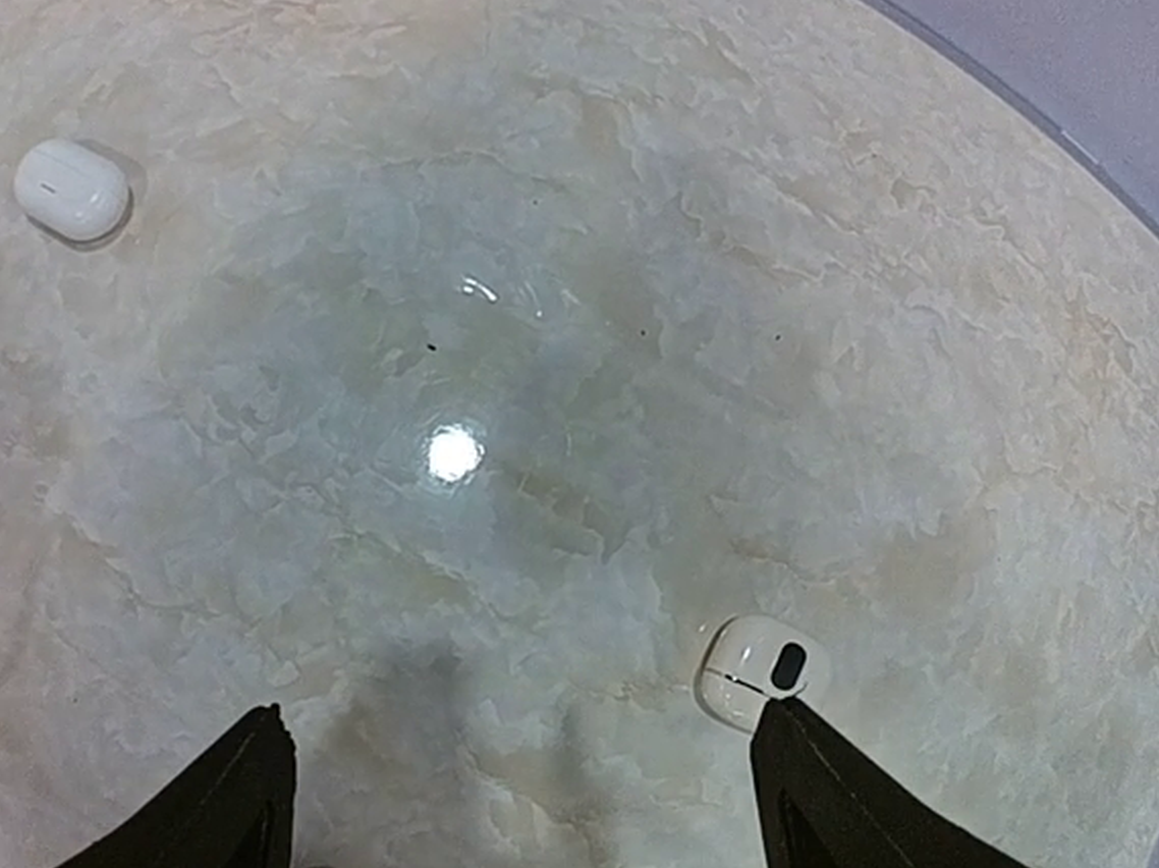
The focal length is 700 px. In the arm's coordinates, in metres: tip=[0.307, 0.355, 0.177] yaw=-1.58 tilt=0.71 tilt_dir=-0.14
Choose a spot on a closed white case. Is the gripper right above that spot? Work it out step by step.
Closed white case: pixel (72, 188)
Spot straight below the gripper: (474, 642)
Error right in the image ≈ -0.182 m
Error up in the image ≈ 0.184 m
Image right, in the arm's axes = (cos(yaw), sin(yaw)) = (cos(-1.58), sin(-1.58)) = (-0.009, -1.000)
Image up, in the arm's axes = (-sin(yaw), cos(yaw)) = (1.000, -0.009)
Move = error right × image right + error up × image up = -0.182 × (-0.009, -1.000) + 0.184 × (1.000, -0.009) = (0.186, 0.180) m
New position = tip + move = (0.307, 0.355) + (0.186, 0.180) = (0.493, 0.535) m
Length of the move = √(0.186² + 0.180²) = 0.259 m
Lined up (within 0.02 m)? 0.259 ≥ 0.02, so no
